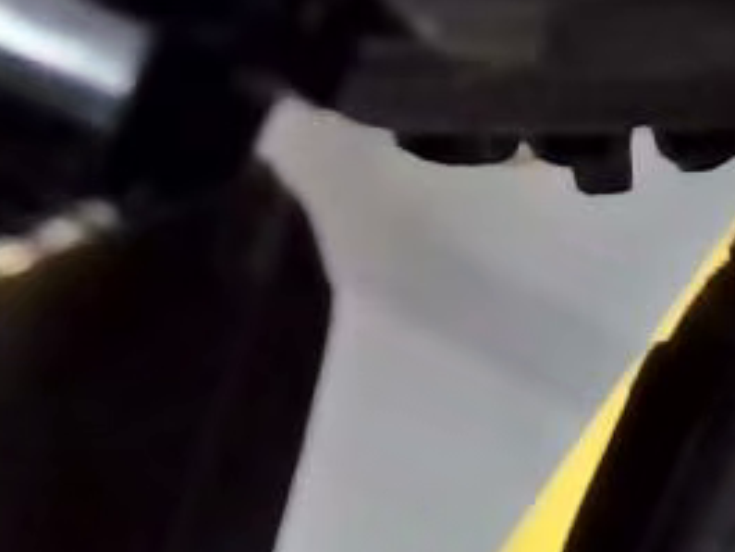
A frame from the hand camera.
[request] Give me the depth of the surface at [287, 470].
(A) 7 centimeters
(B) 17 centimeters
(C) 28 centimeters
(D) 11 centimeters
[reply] (A)
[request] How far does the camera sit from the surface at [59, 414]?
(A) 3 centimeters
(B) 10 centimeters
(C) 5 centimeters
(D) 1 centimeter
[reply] (C)
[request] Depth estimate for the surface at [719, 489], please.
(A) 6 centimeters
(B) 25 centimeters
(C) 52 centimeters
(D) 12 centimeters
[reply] (D)
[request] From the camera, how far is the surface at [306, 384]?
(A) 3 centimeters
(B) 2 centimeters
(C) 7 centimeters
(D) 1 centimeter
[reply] (C)
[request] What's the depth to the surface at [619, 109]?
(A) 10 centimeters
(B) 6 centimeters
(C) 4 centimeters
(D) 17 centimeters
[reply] (B)
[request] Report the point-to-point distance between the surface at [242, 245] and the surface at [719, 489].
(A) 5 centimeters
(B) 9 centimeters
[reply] (B)
